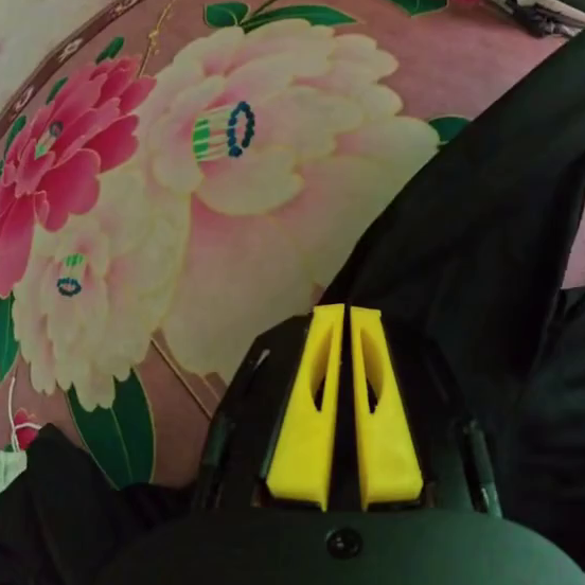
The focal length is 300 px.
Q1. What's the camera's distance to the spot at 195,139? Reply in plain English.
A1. The camera is separated from the spot at 195,139 by 42 cm.

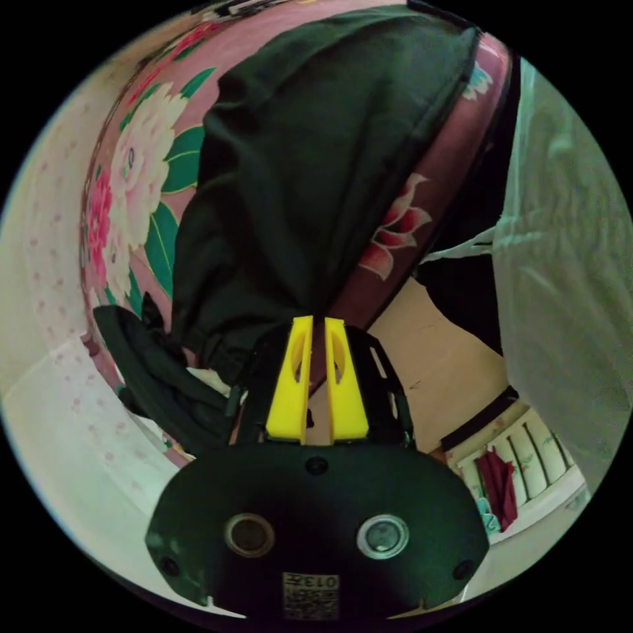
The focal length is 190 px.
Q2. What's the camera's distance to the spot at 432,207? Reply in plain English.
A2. The camera is separated from the spot at 432,207 by 16 cm.

